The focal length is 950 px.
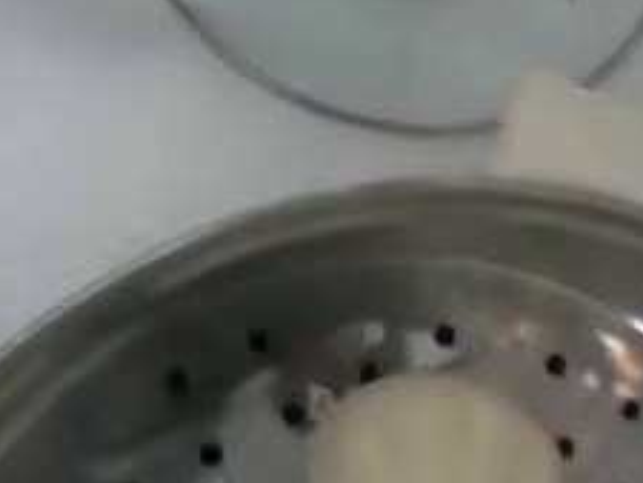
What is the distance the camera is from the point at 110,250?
415 millimetres

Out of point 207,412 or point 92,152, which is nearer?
point 207,412

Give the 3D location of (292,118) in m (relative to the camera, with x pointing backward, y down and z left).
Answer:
(-0.430, -0.054, 0.012)

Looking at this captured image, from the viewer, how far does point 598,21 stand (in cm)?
44.8

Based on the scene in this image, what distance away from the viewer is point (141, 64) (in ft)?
1.41

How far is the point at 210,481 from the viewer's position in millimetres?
267

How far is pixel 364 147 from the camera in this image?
16.88 inches

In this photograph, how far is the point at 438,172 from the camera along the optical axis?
432mm

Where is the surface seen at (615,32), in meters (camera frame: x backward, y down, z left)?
(-0.449, -0.099, -0.141)

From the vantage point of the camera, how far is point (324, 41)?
17.09 inches

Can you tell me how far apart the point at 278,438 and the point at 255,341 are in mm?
28

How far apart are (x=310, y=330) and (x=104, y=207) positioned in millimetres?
182

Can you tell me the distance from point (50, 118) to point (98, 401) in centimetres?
21.5

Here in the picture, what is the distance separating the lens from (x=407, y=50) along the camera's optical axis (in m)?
0.44

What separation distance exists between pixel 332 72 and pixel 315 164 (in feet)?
0.14

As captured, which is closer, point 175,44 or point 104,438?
point 104,438

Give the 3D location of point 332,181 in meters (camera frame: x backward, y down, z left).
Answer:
(-0.425, -0.026, -0.006)

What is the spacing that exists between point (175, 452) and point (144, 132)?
0.643 ft

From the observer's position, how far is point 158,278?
22.2 cm
